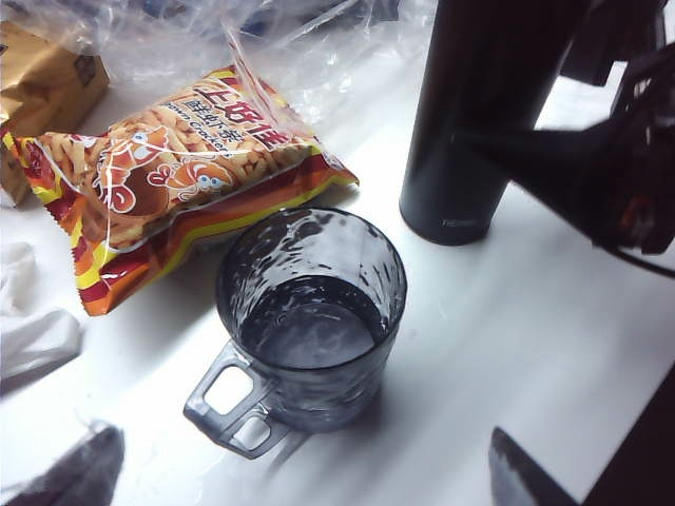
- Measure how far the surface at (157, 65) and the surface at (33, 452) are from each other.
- ~278 millimeters
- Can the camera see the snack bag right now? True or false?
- True
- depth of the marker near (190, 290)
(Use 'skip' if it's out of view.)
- skip
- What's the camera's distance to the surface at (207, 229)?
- ~282 millimeters
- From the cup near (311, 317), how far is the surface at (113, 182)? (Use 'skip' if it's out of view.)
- ~127 millimeters
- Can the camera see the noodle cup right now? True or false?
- False
